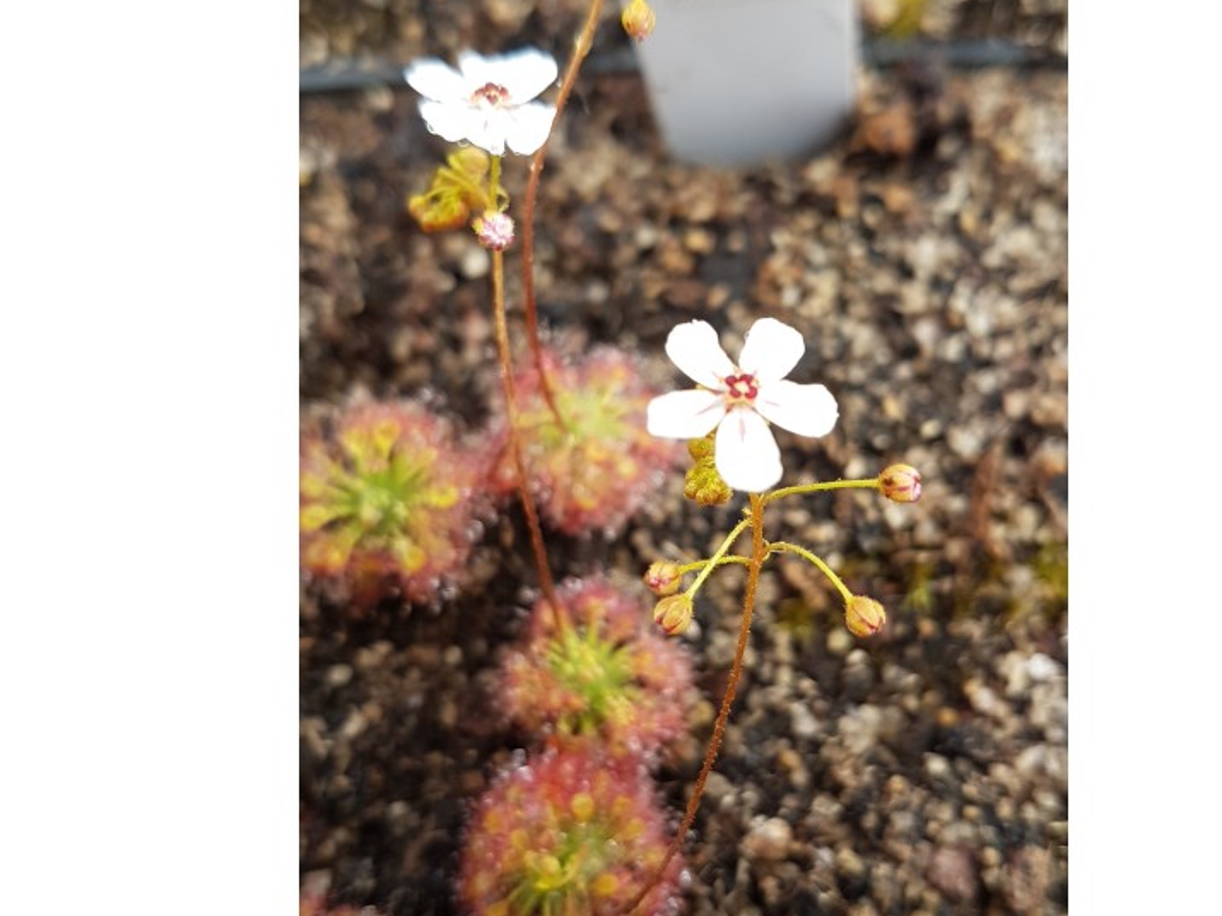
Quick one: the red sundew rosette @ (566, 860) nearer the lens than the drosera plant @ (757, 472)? no
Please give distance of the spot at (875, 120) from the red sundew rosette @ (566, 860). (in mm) ~66 mm
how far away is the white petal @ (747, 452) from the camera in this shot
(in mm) ~108 mm
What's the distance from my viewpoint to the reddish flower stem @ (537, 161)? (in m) ~0.124 m
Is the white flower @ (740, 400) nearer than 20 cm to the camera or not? yes
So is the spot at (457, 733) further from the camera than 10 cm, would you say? yes
